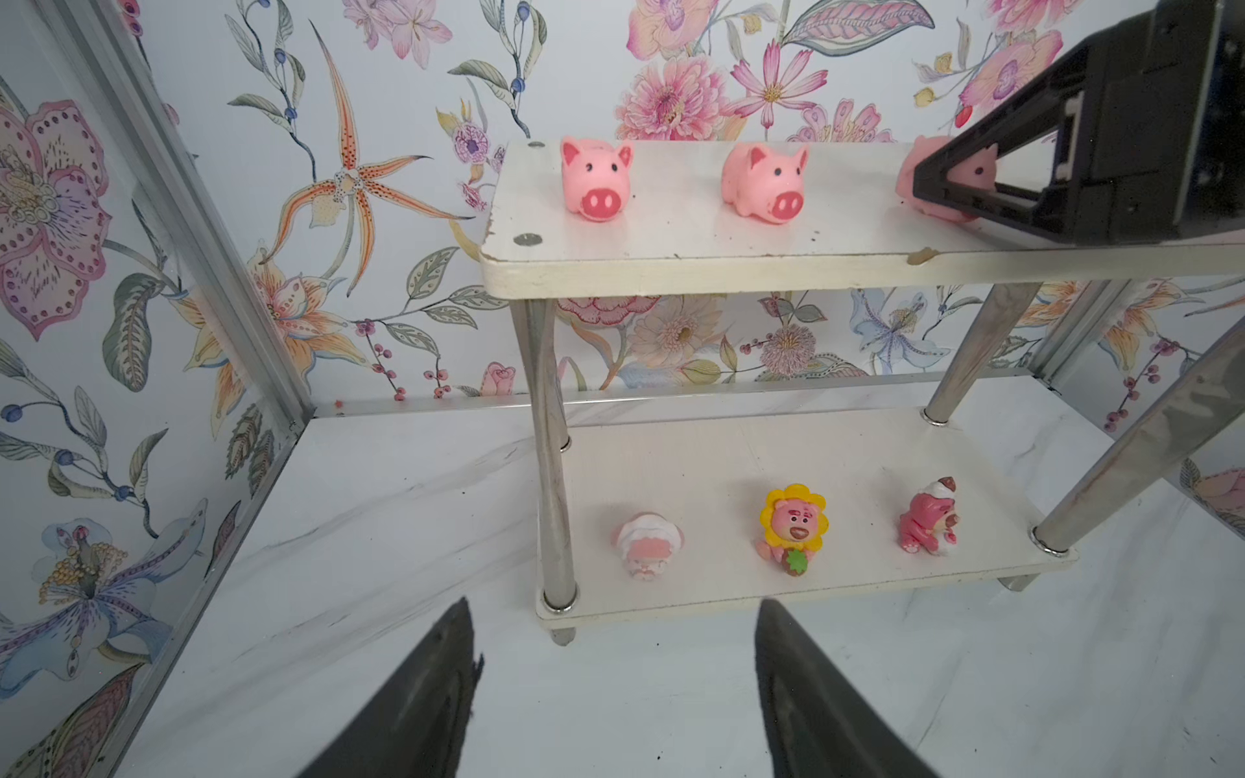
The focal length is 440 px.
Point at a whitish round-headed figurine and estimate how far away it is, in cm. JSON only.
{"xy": [646, 539], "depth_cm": 33.9}
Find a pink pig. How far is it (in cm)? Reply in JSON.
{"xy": [594, 163], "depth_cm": 18.8}
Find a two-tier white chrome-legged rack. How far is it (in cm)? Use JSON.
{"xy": [698, 471], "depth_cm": 45.9}
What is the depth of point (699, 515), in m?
0.420
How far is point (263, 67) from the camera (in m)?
0.405
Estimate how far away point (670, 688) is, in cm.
36.9
